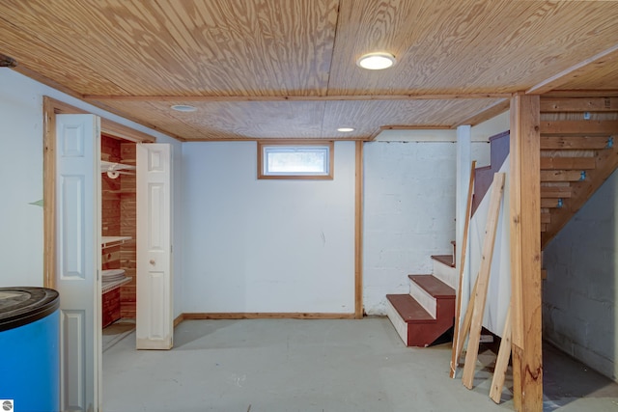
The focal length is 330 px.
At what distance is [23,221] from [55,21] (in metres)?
1.09

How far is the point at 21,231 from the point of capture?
176 centimetres

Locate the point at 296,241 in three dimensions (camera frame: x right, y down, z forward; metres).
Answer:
(-0.15, 0.43, 3.92)

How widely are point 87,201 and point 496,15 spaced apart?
2338 mm

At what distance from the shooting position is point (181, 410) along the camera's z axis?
217cm

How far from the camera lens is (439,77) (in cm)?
190

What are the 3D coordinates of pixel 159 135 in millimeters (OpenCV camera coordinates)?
(-1564, -739, 3414)

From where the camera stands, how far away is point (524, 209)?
214 centimetres

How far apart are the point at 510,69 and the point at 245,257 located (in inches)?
124

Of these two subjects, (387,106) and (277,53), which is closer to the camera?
(277,53)

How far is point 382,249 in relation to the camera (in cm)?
391

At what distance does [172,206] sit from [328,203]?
5.68ft

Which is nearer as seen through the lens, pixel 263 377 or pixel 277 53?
pixel 277 53

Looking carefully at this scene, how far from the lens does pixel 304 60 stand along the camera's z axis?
5.46 feet

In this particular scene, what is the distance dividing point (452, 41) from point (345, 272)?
2.89 meters

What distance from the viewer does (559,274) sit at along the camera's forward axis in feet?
10.3

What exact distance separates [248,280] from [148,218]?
1.37 meters

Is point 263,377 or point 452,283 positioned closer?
point 263,377

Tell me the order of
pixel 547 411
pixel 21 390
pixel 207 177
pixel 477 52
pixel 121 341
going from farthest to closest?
pixel 207 177 → pixel 121 341 → pixel 547 411 → pixel 477 52 → pixel 21 390

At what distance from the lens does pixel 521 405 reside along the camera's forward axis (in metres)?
2.10

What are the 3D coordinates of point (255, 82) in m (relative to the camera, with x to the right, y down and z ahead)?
(-0.33, -0.75, 1.98)

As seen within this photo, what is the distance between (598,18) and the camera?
1272mm

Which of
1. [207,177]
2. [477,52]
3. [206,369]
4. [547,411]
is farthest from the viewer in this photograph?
[207,177]
